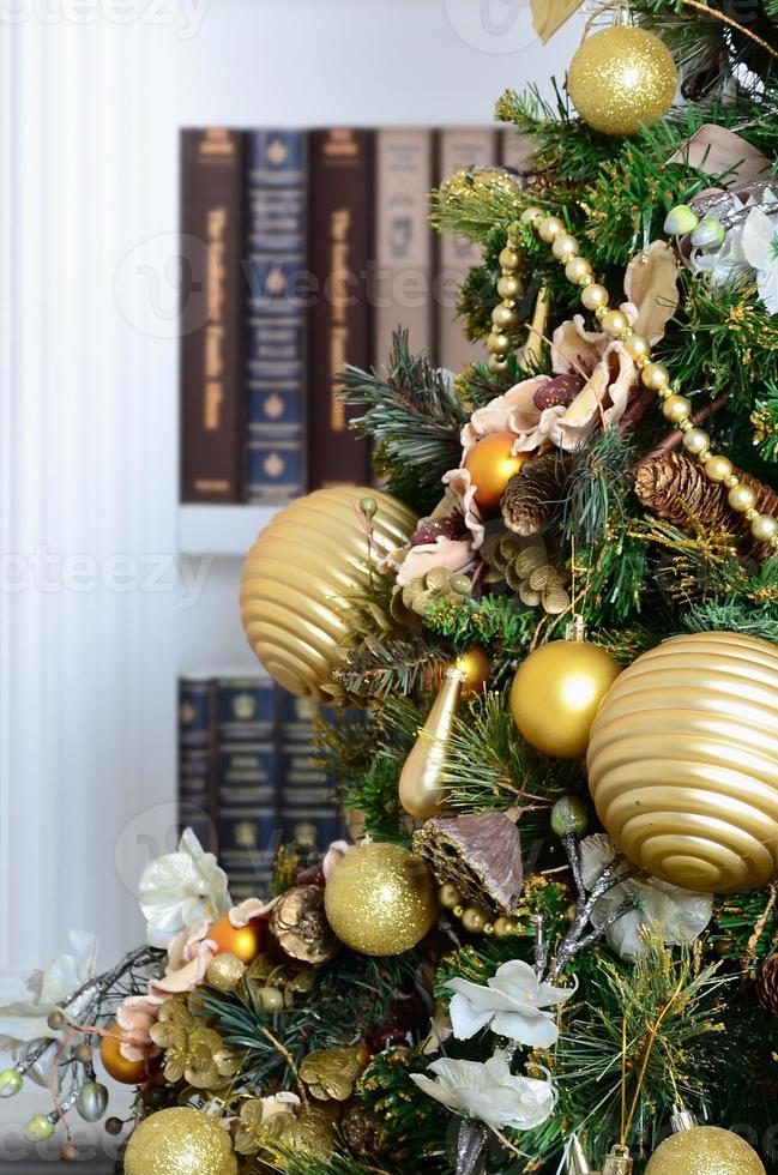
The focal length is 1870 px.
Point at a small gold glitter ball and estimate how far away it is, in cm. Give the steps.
Pixel: (381, 899)
Endpoints: (378, 844), (385, 954)
Size in the image = √((385 - 378)² + (954 - 844)²) = 110 px
Actual size ≈ 5.5 cm
Distance from the camera = focal length · actual size / size in the image = 1870 · 5.5 / 110 = 93.5 cm
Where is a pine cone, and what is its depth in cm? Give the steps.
Pixel: (680, 492)
Endpoints: (639, 468), (729, 520)
Size in the image = √((729 - 639)² + (520 - 468)²) = 104 px
Actual size ≈ 4.9 cm
Distance from the camera = focal length · actual size / size in the image = 1870 · 4.9 / 104 = 88.1 cm
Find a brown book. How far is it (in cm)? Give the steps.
Pixel: (210, 319)
Endpoints: (213, 128), (213, 499)
Size in the image = 499 - 128 = 371 px
Actual size ≈ 28.8 cm
Distance from the camera = focal length · actual size / size in the image = 1870 · 28.8 / 371 = 145.2 cm
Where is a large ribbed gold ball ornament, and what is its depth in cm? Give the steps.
Pixel: (313, 582)
Endpoints: (270, 673), (359, 488)
Size in the image = √((359 - 270)² + (673 - 488)²) = 205 px
Actual size ≈ 11.0 cm
Distance from the camera = focal length · actual size / size in the image = 1870 · 11.0 / 205 = 100.3 cm
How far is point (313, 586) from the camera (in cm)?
99.8
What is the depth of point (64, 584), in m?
1.465
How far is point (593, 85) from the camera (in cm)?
92.1
